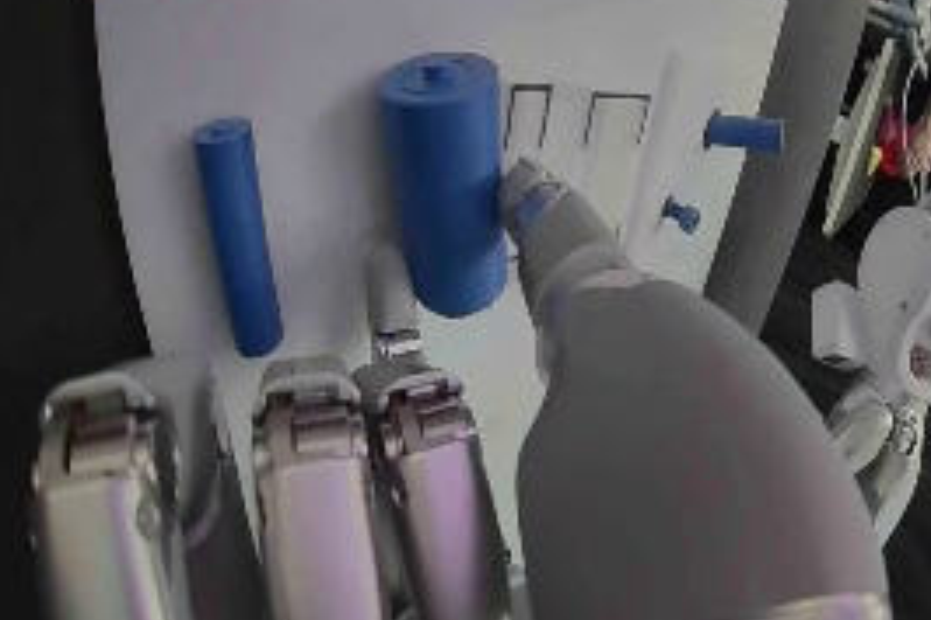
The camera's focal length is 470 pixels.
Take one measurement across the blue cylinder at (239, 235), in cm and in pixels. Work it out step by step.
Real span ≈ 5.0 cm
Endpoints: (220, 120), (259, 354)
Apparent span = √((259 − 220)² + (354 − 120)²) = 237 px
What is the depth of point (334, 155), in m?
0.123
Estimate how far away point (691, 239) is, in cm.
32.7
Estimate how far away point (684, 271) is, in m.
0.340
